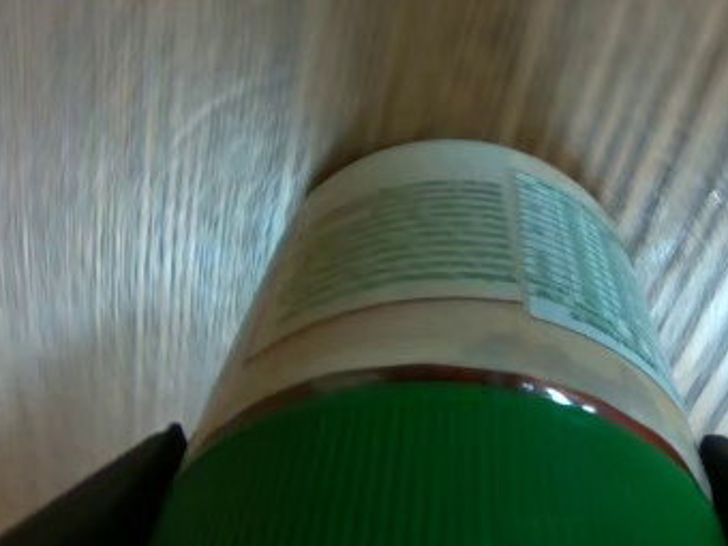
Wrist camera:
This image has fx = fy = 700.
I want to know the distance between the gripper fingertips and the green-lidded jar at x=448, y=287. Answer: I'd put it at 28 millimeters.
